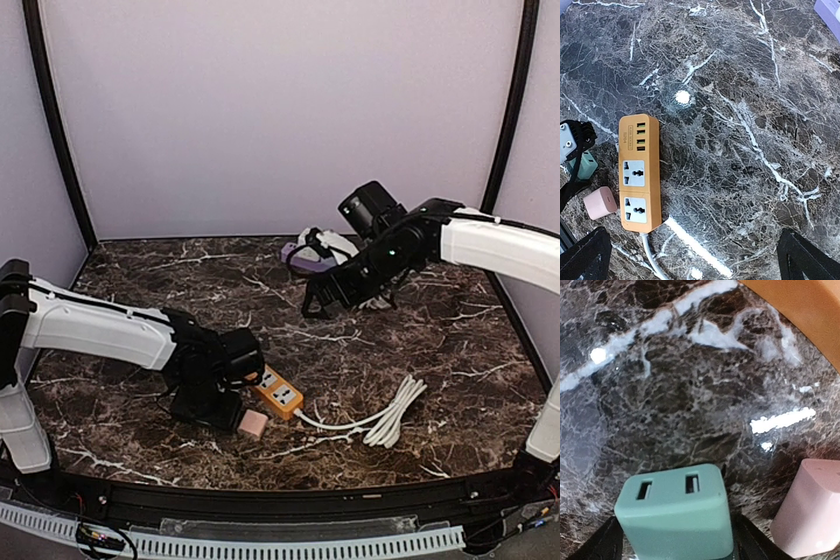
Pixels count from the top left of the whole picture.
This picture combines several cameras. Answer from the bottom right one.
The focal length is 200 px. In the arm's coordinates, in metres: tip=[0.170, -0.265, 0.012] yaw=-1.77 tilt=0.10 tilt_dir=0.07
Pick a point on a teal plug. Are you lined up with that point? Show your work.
Teal plug: pixel (675, 507)
Going straight down, the gripper lands at: (679, 523)
Error right in the picture: about 0.000 m
Error up in the picture: about 0.035 m
Picture right, in the arm's axes = (cos(yaw), sin(yaw)) = (cos(-1.77), sin(-1.77)) = (-0.198, -0.980)
Picture up, in the arm's axes = (-sin(yaw), cos(yaw)) = (0.980, -0.198)
Move = error right * picture right + error up * picture up = 0.000 * (-0.198, -0.980) + 0.035 * (0.980, -0.198) = (0.034, -0.007) m
New position = tip + move = (0.170, -0.265) + (0.034, -0.007) = (0.204, -0.272) m
Distance to move = sqrt(0.034^2 + (-0.007)^2) = 0.035 m
Lined up (within 0.02 m)? 0.035 >= 0.02, so no
